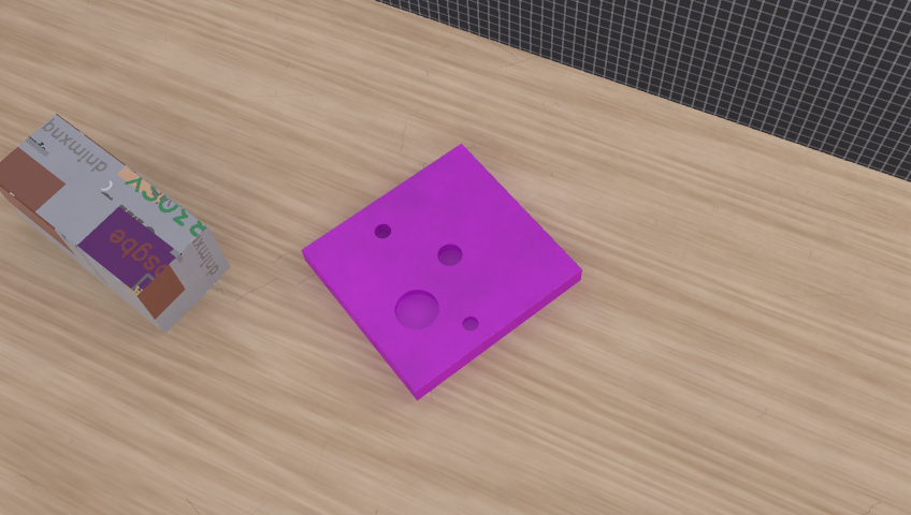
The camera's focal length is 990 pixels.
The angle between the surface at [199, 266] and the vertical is 0°.
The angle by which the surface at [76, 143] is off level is 0°.
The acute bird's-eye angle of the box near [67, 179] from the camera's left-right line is 39°.
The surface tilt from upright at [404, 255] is 90°.
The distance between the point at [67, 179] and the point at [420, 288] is 18 cm.
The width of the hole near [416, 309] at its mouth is 2 cm.
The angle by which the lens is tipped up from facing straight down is 28°.
